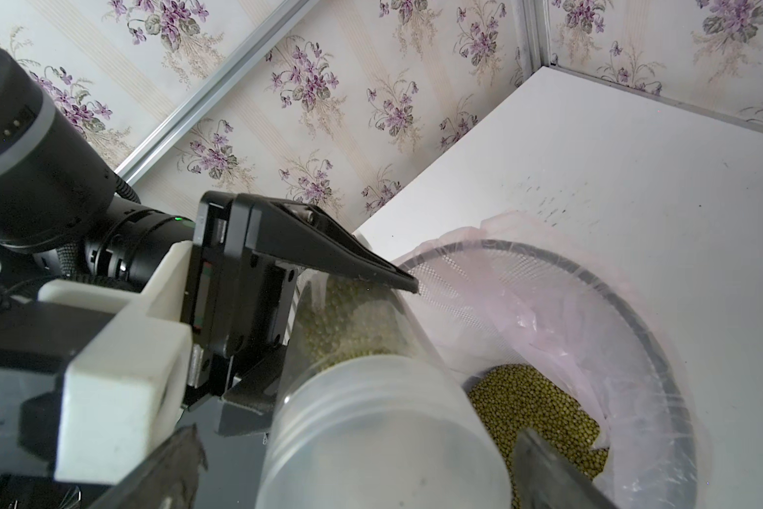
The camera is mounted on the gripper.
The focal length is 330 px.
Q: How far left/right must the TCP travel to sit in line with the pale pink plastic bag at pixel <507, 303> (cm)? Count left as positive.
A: -13.4
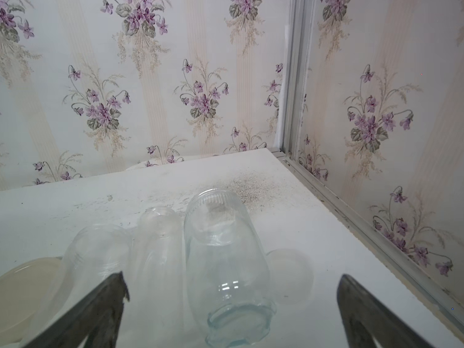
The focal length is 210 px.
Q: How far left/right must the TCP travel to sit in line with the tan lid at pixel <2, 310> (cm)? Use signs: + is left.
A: 22.9
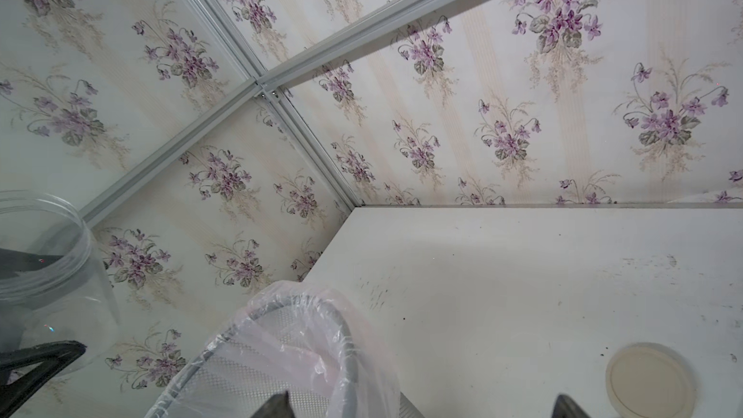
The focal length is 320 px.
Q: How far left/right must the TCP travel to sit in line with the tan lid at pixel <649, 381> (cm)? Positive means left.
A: -25.8
